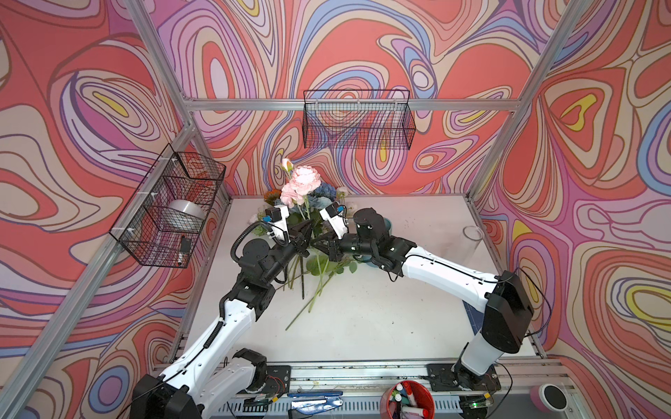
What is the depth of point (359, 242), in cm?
65.9
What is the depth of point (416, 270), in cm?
55.8
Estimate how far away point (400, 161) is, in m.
1.153
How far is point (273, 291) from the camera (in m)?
0.600
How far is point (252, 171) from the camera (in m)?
1.172
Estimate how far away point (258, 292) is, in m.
0.563
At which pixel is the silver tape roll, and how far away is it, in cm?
(189, 216), 71.1 cm
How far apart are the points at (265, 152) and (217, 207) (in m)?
0.362
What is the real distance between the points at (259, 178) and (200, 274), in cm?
48.7
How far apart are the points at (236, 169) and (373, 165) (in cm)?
62.2
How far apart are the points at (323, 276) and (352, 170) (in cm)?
51.9
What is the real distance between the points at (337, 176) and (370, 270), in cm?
47.7
